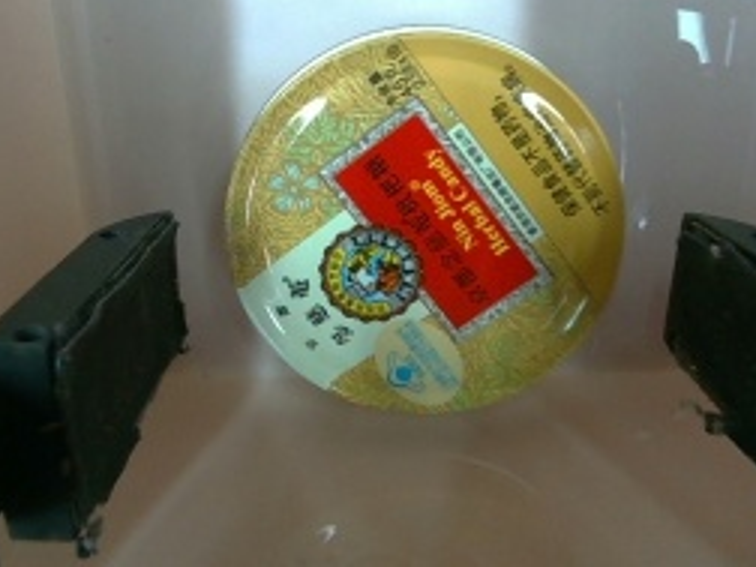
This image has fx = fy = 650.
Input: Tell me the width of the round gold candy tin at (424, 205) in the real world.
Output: Around 6.9 centimetres, I'd say.
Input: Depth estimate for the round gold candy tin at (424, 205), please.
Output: Estimated at 11.1 centimetres.
